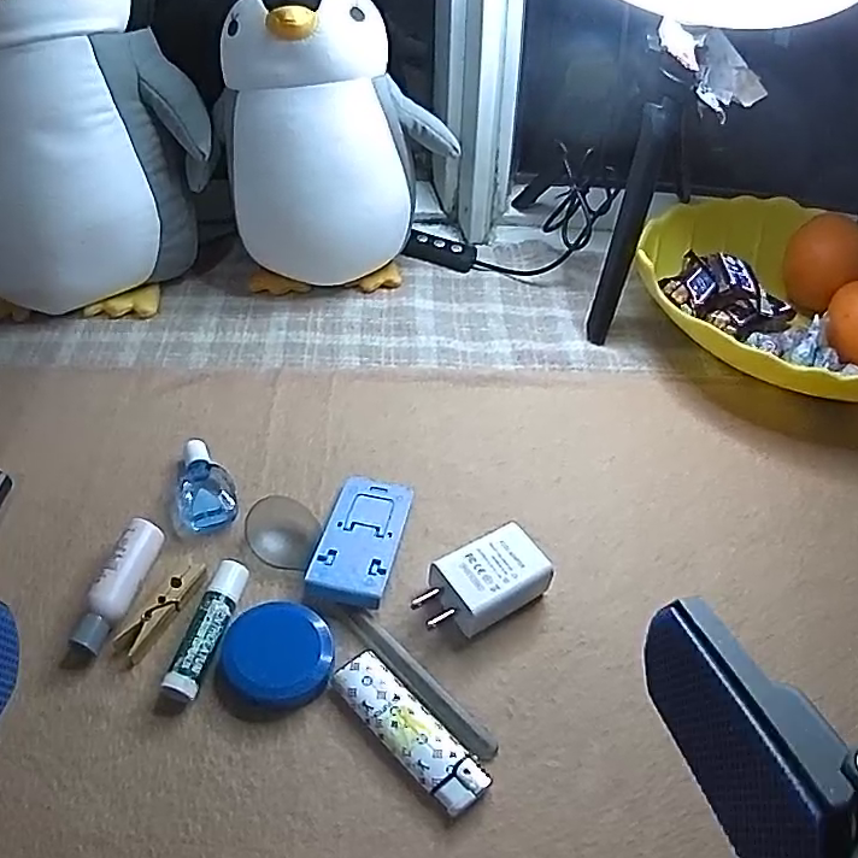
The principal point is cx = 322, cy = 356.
If the camera's axes are x right, y down, z forward, what are the coordinates of the lip balm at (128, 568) relative to the camera, in centimeters? -> (-9.5, 8.6, 34.1)
xyz of the blue bottle relative to the camera, in centimeters, axes x right, y down, z forward. -> (-6.2, 5.7, 38.0)
position of the blue lid wrt camera, x right, y down, z forward, units centimeters? -> (-2.3, 11.7, 31.2)
